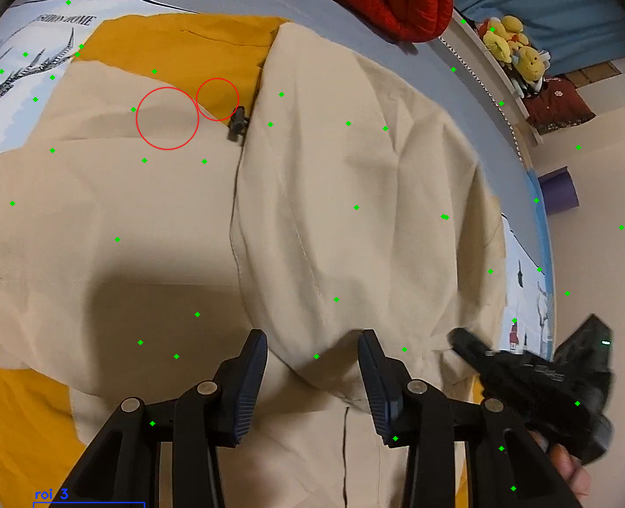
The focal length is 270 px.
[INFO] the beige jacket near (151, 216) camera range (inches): 5.2
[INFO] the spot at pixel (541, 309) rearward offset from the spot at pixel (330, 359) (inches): 18.1
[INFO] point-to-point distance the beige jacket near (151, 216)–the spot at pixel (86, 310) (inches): 2.5
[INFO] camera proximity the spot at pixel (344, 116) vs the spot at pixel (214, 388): spot at pixel (214, 388)
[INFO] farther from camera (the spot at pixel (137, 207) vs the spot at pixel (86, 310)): spot at pixel (137, 207)
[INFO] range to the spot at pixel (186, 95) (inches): 5.3
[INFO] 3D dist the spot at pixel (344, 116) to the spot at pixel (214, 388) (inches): 6.9
